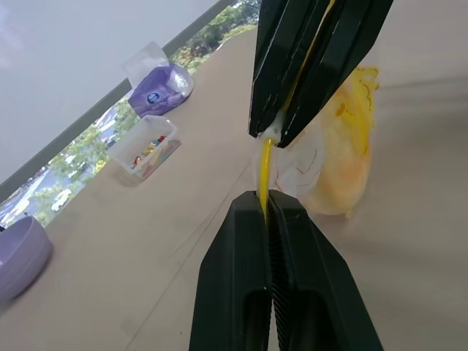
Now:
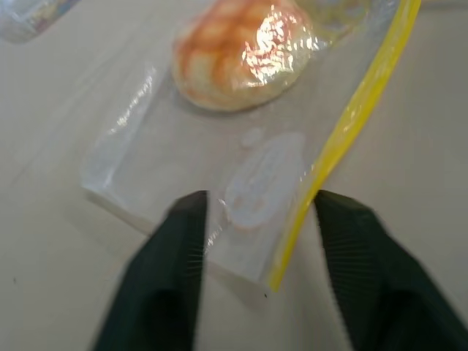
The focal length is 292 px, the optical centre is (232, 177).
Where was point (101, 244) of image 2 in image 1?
out of view
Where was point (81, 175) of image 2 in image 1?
out of view
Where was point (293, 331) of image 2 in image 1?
out of view
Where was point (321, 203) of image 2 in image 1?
on the gripper
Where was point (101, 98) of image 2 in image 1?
hidden
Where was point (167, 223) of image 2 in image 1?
on the gripper
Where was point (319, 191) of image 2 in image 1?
on the gripper
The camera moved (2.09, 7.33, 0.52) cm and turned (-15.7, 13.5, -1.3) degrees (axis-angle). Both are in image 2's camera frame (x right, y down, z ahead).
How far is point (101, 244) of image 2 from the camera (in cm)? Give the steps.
In image 1: out of view, so can't triangulate
Depth ≈ 13.8 cm
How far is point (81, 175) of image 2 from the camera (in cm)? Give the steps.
In image 1: out of view, so can't triangulate
Depth ≈ 16.5 cm
